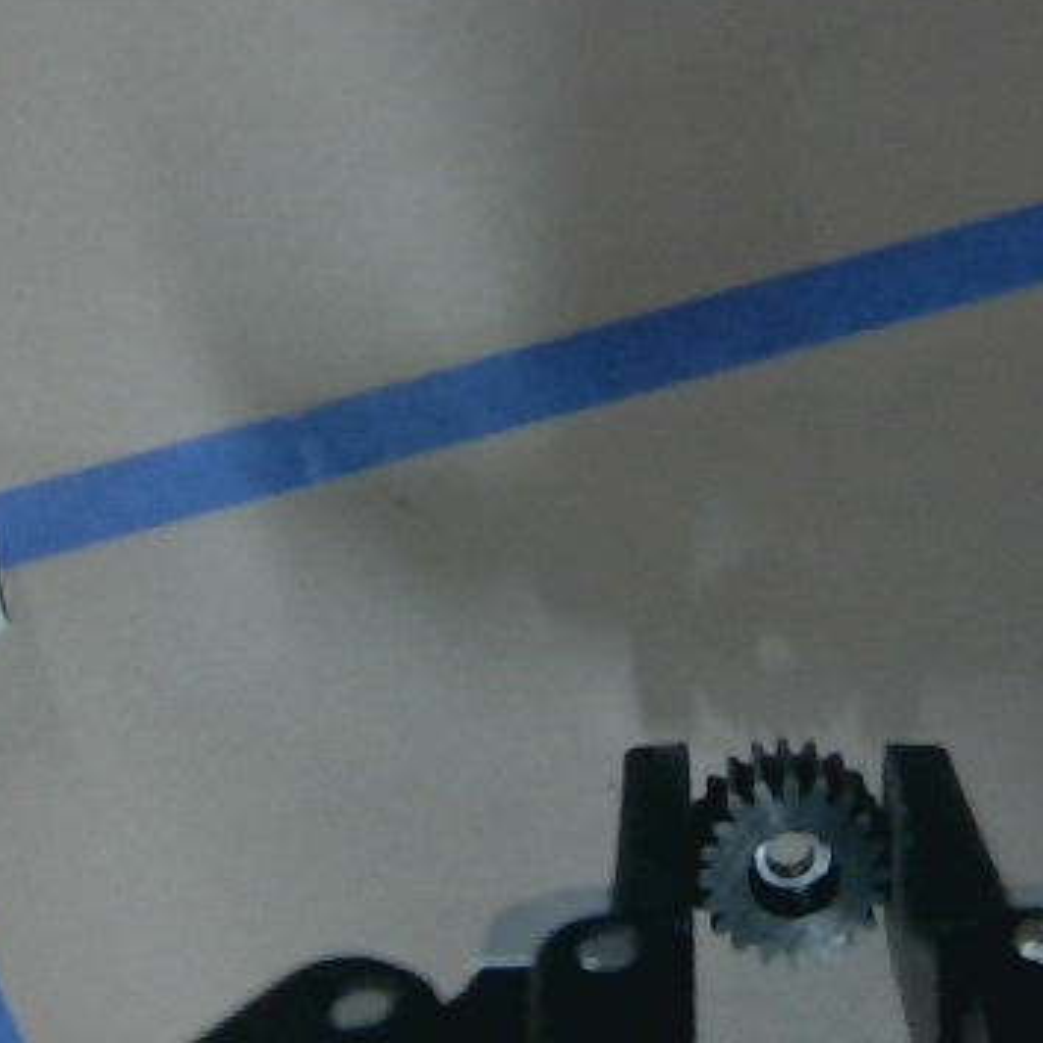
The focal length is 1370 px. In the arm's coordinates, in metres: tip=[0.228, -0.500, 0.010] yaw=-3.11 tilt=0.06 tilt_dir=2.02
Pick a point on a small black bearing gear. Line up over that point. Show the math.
Small black bearing gear: pixel (785, 873)
Where the gripper would land: (785, 831)
Offset right in the picture ≈ -0.002 m
Offset up in the picture ≈ 0.002 m
Picture right, in the arm's axes = (cos(yaw), sin(yaw)) = (cos(-3.11), sin(-3.11)) = (-1.000, -0.032)
Picture up, in the arm's axes = (-sin(yaw), cos(yaw)) = (0.032, -1.000)
Move = offset right · picture right + offset up · picture up = -0.002 · (-1.000, -0.032) + 0.002 · (0.032, -1.000) = (0.002, -0.002) m
Target = tip + move = (0.228, -0.500) + (0.002, -0.002) = (0.230, -0.502) m
Distance to move = √(0.002² + (-0.002)²) = 0.003 m
Lined up already (within 0.02 m)? 0.003 < 0.02, so yes
